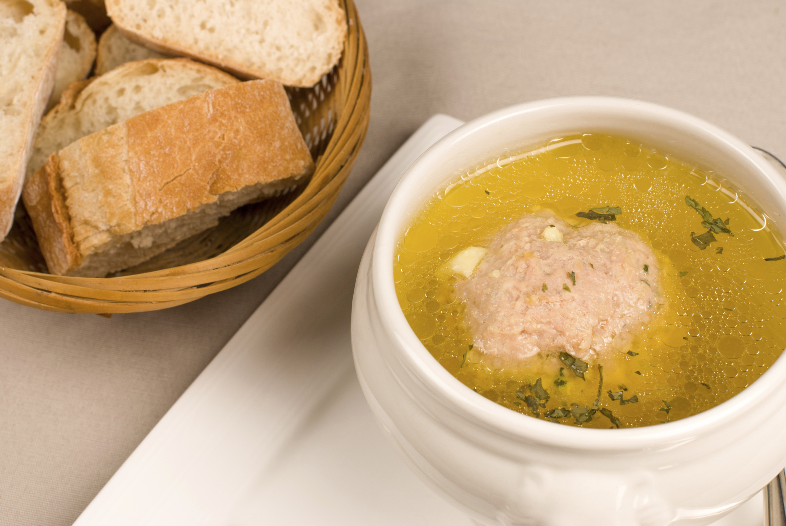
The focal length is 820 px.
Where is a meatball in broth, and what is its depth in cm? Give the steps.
Position in the image: (560, 288)
Edges: (467, 305), (657, 270)
Span in pixels = √((657 - 467)² + (305 - 270)²) = 193 px
Real span ≈ 5.0 cm
Distance = focal length × real span / span in pixels = 820 × 5.0 / 193 = 21.2 cm
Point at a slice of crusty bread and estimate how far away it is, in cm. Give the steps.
Position in the image: (163, 177)
Edges: (38, 233), (292, 120)
Span in pixels = √((292 - 38)² + (233 - 120)²) = 278 px
Real span ≈ 9.9 cm
Distance = focal length × real span / span in pixels = 820 × 9.9 / 278 = 29.2 cm
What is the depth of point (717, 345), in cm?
20.7
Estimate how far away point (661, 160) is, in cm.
23.5
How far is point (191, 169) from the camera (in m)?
0.290
